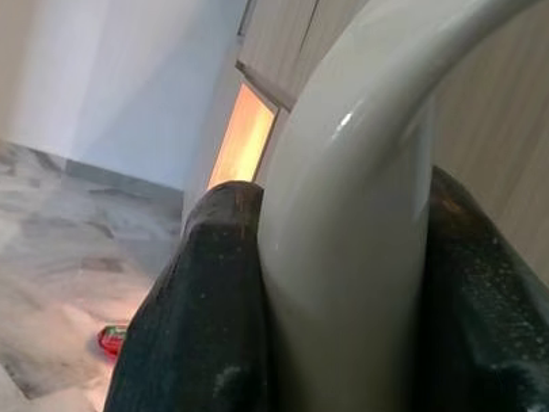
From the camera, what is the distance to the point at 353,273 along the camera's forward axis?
63 millimetres

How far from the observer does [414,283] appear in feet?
0.215

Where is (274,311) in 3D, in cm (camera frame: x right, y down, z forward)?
(0.0, 1.3, 6.7)

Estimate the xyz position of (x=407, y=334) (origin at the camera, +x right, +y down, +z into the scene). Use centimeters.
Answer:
(1.6, 1.5, 6.7)

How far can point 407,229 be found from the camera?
6.3 centimetres

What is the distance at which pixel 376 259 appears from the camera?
6.3 cm

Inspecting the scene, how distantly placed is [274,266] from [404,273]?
0.015 m

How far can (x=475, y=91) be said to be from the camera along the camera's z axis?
0.622 m

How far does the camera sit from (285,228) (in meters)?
0.064

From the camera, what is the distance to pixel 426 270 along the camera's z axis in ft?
0.219

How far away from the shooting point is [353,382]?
6.8 centimetres

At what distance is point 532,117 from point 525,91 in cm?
3.2

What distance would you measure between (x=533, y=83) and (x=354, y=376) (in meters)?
0.650

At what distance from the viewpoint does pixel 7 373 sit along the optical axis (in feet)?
3.794

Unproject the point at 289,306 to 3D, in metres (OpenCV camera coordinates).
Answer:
(0.002, 0.012, 0.066)
